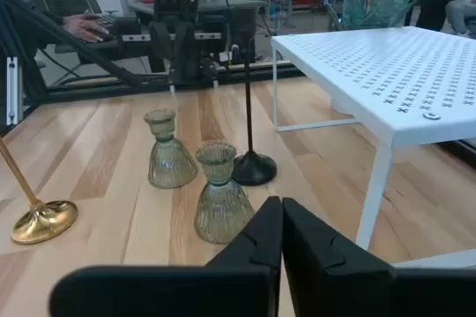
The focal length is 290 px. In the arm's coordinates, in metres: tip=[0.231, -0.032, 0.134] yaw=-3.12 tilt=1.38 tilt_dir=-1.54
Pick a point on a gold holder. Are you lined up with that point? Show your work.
Gold holder: pixel (48, 218)
Spot straight below the gripper: below the image
Gap right in the image: about -0.250 m
Gap up in the image: about 0.156 m
Image right, in the arm's axes = (cos(yaw), sin(yaw)) = (cos(-3.12), sin(-3.12)) = (-1.000, -0.022)
Image up, in the arm's axes = (-sin(yaw), cos(yaw)) = (0.022, -1.000)
Move = gap right * image right + gap up * image up = -0.250 * (-1.000, -0.022) + 0.156 * (0.022, -1.000) = (0.253, -0.150) m
Target = tip + move = (0.231, -0.032) + (0.253, -0.150) = (0.484, -0.182) m
Length of the move = sqrt(0.253^2 + (-0.150)^2) = 0.294 m
Lined up (within 0.02 m)? 0.294 >= 0.02, so no
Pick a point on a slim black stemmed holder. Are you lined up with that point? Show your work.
Slim black stemmed holder: pixel (255, 172)
Spot straight below the gripper: below the image
Gap right in the image: about -0.015 m
Gap up in the image: about 0.233 m
Image right, in the arm's axes = (cos(yaw), sin(yaw)) = (cos(-3.12), sin(-3.12)) = (-1.000, -0.022)
Image up, in the arm's axes = (-sin(yaw), cos(yaw)) = (0.022, -1.000)
Move = gap right * image right + gap up * image up = -0.015 * (-1.000, -0.022) + 0.233 * (0.022, -1.000) = (0.020, -0.233) m
Target = tip + move = (0.231, -0.032) + (0.020, -0.233) = (0.251, -0.265) m
Length of the move = sqrt(0.020^2 + (-0.233)^2) = 0.234 m
Lined up (within 0.02 m)? 0.234 >= 0.02, so no
